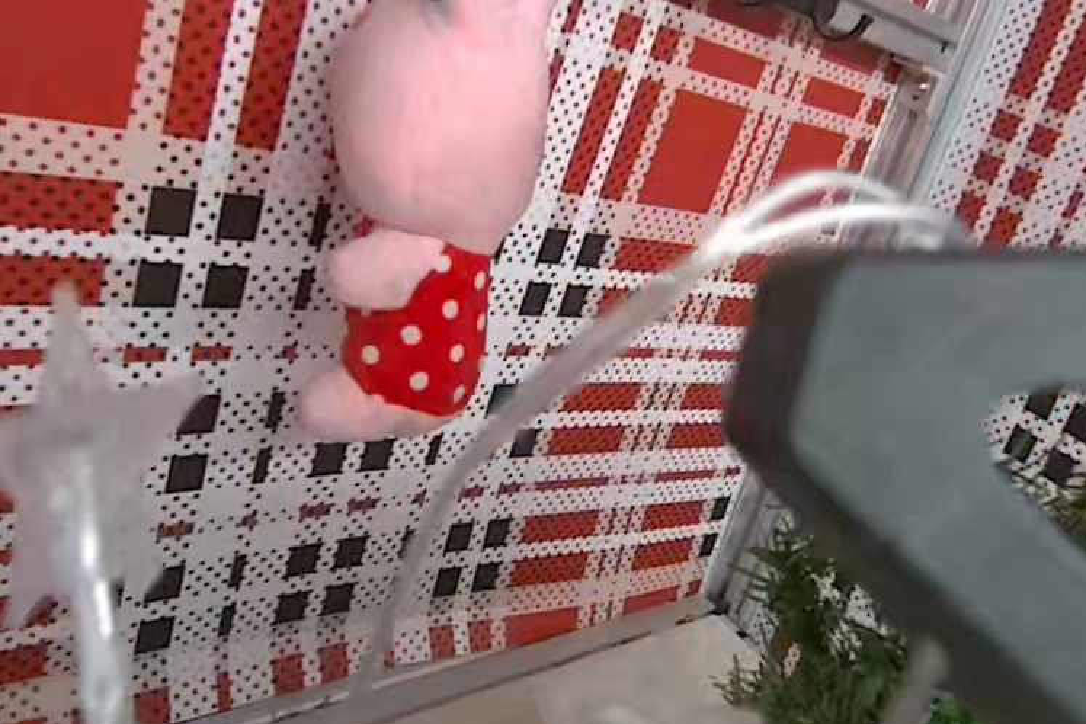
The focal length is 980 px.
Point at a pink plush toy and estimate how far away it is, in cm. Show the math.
Pixel: (439, 76)
Edges: (347, 186), (528, 202)
Apparent span = √((528 - 347)² + (202 - 186)²) = 182 px
Actual span ≈ 7.3 cm
Depth = focal length · actual span / apparent span = 980 · 7.3 / 182 = 39.3 cm
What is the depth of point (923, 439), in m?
0.067
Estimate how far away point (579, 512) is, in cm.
72.7
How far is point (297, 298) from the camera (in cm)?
49.3
